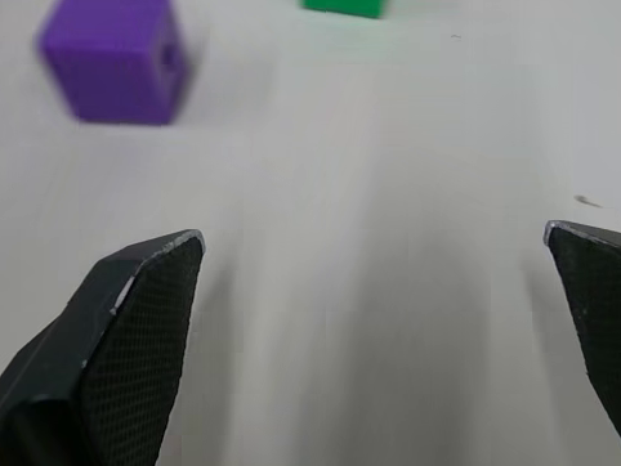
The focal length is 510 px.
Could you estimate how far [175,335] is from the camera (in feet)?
0.29

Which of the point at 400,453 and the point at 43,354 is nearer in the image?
the point at 43,354

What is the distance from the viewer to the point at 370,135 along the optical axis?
0.15 metres

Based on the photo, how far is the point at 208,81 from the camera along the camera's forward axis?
6.20 inches

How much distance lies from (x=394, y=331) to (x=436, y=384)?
14mm

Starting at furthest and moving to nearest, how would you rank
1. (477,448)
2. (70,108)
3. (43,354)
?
(70,108), (477,448), (43,354)

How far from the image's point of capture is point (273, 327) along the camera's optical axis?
4.61 inches

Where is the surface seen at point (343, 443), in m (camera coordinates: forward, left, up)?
(0.105, -0.007, -0.043)

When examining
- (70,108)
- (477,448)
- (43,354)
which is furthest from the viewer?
(70,108)

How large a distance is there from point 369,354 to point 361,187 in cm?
4.6

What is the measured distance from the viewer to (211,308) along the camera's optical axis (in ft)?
0.39

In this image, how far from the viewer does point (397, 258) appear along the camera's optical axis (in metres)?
0.13

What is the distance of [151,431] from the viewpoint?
0.08m

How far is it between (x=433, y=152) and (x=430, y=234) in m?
0.03

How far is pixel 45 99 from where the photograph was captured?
15.3 centimetres

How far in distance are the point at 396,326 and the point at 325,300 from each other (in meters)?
0.02

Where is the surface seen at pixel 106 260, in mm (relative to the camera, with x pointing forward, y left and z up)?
(76, 30, -4)

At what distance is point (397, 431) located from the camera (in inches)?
4.17

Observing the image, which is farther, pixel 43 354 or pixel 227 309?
pixel 227 309

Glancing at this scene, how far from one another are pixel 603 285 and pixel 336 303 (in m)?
0.06

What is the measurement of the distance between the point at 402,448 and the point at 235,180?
7.8 cm

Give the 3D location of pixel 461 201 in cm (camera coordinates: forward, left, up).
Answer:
(13.4, -4.1, 0.9)

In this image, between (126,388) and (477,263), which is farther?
(477,263)
